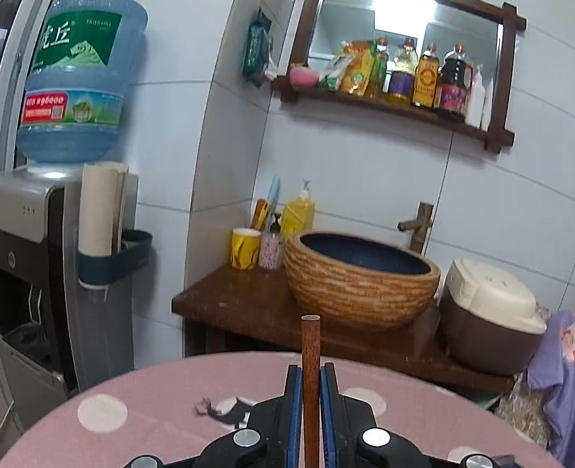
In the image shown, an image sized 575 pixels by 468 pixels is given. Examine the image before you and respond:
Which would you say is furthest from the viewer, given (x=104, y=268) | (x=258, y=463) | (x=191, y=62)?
(x=191, y=62)

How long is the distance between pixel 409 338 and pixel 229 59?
765mm

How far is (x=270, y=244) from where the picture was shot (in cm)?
95.8

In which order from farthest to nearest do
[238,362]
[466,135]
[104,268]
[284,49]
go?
[284,49] → [466,135] → [104,268] → [238,362]

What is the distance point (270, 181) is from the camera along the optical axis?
107.9 cm

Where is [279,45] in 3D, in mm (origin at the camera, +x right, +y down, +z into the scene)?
(-36, -612, 947)

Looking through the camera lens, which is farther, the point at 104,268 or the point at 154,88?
the point at 154,88

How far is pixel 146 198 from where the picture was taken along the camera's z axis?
2.447 feet

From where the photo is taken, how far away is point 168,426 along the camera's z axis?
33.8 cm

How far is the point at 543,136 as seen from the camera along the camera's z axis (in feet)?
2.731

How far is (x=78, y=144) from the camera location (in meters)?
0.573

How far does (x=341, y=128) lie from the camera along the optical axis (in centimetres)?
100.3

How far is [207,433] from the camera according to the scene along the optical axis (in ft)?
1.120

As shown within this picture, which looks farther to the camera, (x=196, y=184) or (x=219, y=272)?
(x=219, y=272)

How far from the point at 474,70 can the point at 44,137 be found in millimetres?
1099

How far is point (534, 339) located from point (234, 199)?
846 mm

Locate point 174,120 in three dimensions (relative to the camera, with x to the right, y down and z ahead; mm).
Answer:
(-257, -265, 698)

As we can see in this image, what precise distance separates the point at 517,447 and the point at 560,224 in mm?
867

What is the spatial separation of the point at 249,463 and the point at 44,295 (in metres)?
0.663

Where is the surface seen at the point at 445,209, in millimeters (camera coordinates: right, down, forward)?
(493, -90, 964)

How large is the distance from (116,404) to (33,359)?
444mm

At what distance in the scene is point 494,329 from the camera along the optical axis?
0.518m

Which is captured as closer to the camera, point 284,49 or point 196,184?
point 196,184
